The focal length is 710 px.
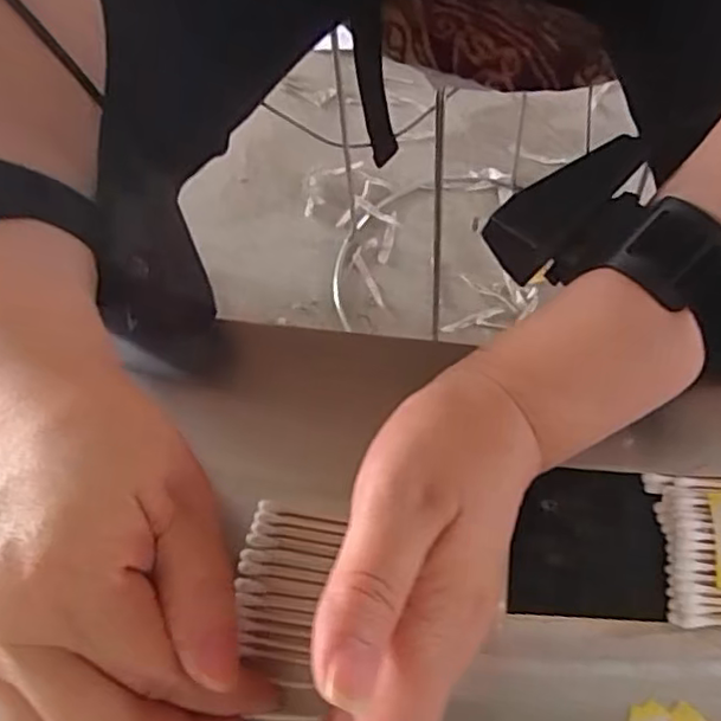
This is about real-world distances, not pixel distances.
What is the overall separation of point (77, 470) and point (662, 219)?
207 mm

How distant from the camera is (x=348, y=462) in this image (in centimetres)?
32.6

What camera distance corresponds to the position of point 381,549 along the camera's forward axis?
18.7 centimetres

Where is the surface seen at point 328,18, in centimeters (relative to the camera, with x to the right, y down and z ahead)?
(-1.5, -21.5, 47.4)

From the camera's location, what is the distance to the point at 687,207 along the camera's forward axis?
0.240 metres

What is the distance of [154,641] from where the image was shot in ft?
0.699

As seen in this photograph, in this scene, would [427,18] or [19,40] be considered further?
[427,18]

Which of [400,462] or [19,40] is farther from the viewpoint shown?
[19,40]

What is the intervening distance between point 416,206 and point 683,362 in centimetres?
74.2

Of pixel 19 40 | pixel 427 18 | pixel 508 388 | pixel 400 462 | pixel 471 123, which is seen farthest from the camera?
pixel 471 123

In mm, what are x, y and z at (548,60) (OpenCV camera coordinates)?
(126, -194, 461)

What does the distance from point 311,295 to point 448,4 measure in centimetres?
47.2

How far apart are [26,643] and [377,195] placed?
828 mm

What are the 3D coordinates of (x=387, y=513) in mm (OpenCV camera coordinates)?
(9, 42, 194)

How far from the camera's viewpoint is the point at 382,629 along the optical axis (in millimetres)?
180

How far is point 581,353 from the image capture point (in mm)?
230

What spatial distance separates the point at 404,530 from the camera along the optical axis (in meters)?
0.191

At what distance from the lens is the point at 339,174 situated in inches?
38.40

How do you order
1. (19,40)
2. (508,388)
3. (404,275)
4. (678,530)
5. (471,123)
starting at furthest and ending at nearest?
(471,123) > (404,275) > (19,40) > (678,530) > (508,388)

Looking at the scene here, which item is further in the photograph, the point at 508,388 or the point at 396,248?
the point at 396,248

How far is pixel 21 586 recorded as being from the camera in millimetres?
204

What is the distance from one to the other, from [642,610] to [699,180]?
0.163 m

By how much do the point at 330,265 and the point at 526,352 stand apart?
0.704 meters
